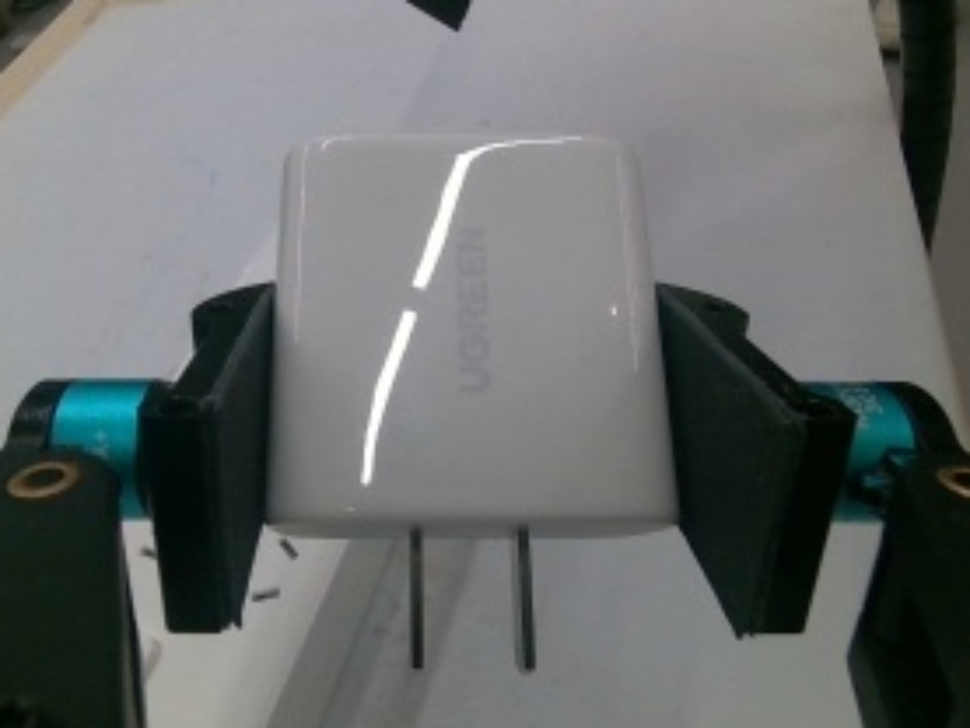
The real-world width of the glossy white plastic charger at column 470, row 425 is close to 4 centimetres.
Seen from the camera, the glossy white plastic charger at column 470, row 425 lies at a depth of 8 centimetres.
